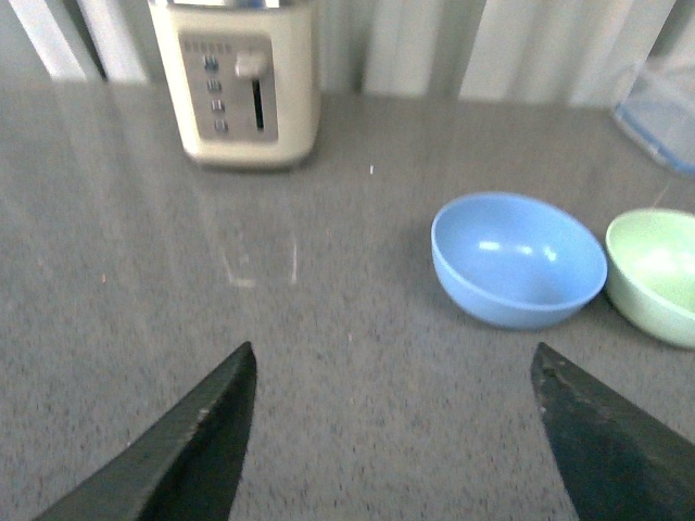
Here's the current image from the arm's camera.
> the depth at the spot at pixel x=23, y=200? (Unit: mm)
457
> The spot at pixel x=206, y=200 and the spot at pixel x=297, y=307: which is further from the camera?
spot at pixel x=206, y=200
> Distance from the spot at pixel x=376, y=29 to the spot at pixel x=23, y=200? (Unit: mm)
503
